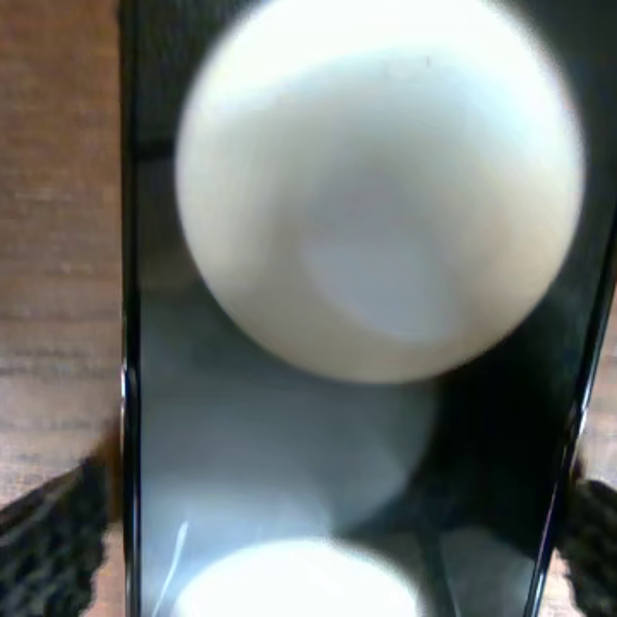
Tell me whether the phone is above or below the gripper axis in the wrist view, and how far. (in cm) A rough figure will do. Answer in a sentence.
It's 1 cm up.
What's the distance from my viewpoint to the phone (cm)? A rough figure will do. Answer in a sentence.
The camera is 9 cm from the phone.
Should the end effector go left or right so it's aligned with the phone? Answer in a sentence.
Pretty sure it's left.
